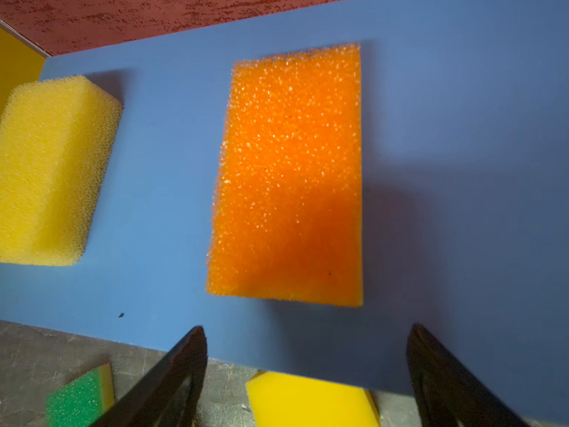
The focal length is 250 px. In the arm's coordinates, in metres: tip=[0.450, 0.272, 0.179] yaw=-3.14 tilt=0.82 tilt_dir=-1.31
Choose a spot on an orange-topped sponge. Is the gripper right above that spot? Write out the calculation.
Orange-topped sponge: pixel (284, 250)
Going straight down, the gripper lands at: (315, 336)
Gap right in the picture ≈ -0.010 m
Gap up in the picture ≈ 0.033 m
Picture right, in the arm's axes = (cos(yaw), sin(yaw)) = (cos(-3.14), sin(-3.14)) = (-1.000, -0.002)
Picture up, in the arm's axes = (-sin(yaw), cos(yaw)) = (0.002, -1.000)
Move = gap right × picture right + gap up × picture up = -0.010 × (-1.000, -0.002) + 0.033 × (0.002, -1.000) = (0.010, -0.033) m
Goal = tip + move = (0.450, 0.272) + (0.010, -0.033) = (0.460, 0.239) m
Distance to move = √(0.010² + (-0.033)²) = 0.034 m
Lined up (within 0.02 m)? 0.034 ≥ 0.02, so no
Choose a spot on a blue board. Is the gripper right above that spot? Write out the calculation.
Blue board: pixel (511, 82)
Going straight down, the gripper lands at: (315, 336)
Gap right in the picture ≈ 0.098 m
Gap up in the picture ≈ 0.108 m
Picture right, in the arm's axes = (cos(yaw), sin(yaw)) = (cos(-3.14), sin(-3.14)) = (-1.000, -0.002)
Picture up, in the arm's axes = (-sin(yaw), cos(yaw)) = (0.002, -1.000)
Move = gap right × picture right + gap up × picture up = 0.098 × (-1.000, -0.002) + 0.108 × (0.002, -1.000) = (-0.098, -0.108) m
Goal = tip + move = (0.450, 0.272) + (-0.098, -0.108) = (0.352, 0.164) m
Distance to move = √((-0.098)² + (-0.108)²) = 0.146 m
Lined up (within 0.02 m)? 0.146 ≥ 0.02, so no
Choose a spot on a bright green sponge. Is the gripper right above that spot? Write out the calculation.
Bright green sponge: pixel (80, 401)
Going straight down, the gripper lands at: (315, 336)
Gap right in the picture ≈ -0.286 m
Gap up in the picture ≈ -0.090 m
Picture right, in the arm's axes = (cos(yaw), sin(yaw)) = (cos(-3.14), sin(-3.14)) = (-1.000, -0.002)
Picture up, in the arm's axes = (-sin(yaw), cos(yaw)) = (0.002, -1.000)
Move = gap right × picture right + gap up × picture up = -0.286 × (-1.000, -0.002) + (-0.090) × (0.002, -1.000) = (0.286, 0.091) m
Goal = tip + move = (0.450, 0.272) + (0.286, 0.091) = (0.736, 0.363) m
Distance to move = √(0.286² + 0.091²) = 0.300 m
Lined up (within 0.02 m)? 0.300 ≥ 0.02, so no
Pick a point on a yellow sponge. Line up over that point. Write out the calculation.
Yellow sponge: pixel (31, 203)
Going straight down, the gripper lands at: (315, 336)
Gap right in the picture ≈ -0.160 m
Gap up in the picture ≈ 0.060 m
Picture right, in the arm's axes = (cos(yaw), sin(yaw)) = (cos(-3.14), sin(-3.14)) = (-1.000, -0.002)
Picture up, in the arm's axes = (-sin(yaw), cos(yaw)) = (0.002, -1.000)
Move = gap right × picture right + gap up × picture up = -0.160 × (-1.000, -0.002) + 0.060 × (0.002, -1.000) = (0.160, -0.060) m
Goal = tip + move = (0.450, 0.272) + (0.160, -0.060) = (0.610, 0.212) m
Distance to move = √(0.160² + (-0.060)²) = 0.171 m
Lined up already (within 0.02 m)? 0.171 ≥ 0.02, so no
